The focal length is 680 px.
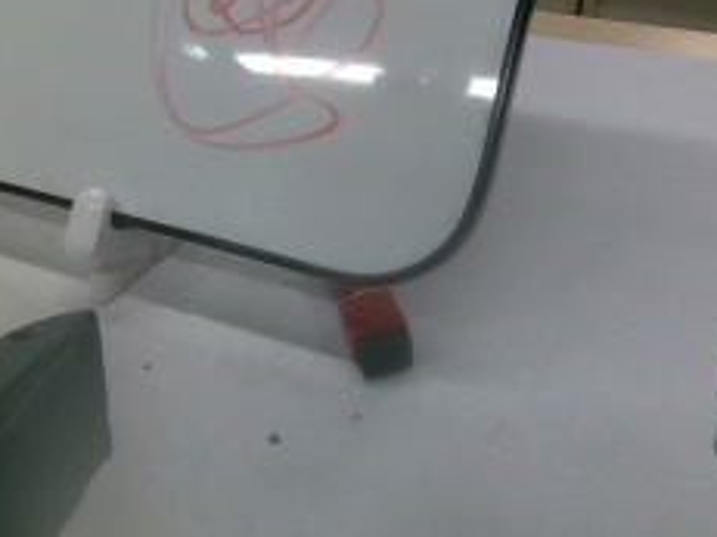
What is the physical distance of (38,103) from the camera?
0.699ft

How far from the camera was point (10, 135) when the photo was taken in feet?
0.708

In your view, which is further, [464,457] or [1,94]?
[1,94]

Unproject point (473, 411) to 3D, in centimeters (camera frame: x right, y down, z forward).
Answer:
(3.0, 3.7, 17.3)

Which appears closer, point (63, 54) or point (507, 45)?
point (507, 45)

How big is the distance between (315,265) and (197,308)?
4.6cm

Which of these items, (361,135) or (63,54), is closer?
(361,135)

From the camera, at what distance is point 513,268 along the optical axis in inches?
8.62

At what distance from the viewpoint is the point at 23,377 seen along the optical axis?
0.073 m

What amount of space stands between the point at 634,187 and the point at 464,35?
11.8cm

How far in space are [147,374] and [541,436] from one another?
0.106 m

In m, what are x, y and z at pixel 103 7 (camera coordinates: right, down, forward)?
(-0.078, -0.080, 0.207)

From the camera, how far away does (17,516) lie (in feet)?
0.217

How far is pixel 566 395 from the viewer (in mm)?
177

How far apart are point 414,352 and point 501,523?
0.056 m

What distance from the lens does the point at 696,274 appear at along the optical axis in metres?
0.217

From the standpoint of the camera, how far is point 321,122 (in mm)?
182
